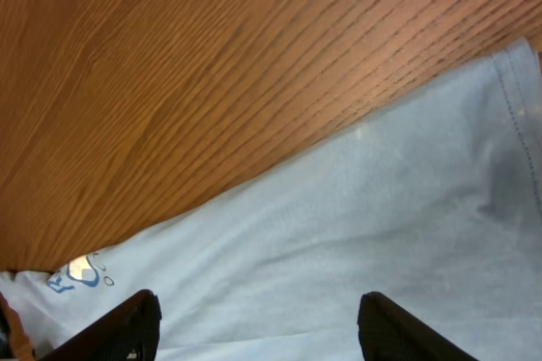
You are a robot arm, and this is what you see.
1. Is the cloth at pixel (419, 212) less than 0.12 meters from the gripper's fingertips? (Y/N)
N
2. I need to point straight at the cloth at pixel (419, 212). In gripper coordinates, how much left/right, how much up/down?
0.106 meters right / 0.037 meters down
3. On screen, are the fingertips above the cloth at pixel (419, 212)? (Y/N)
N
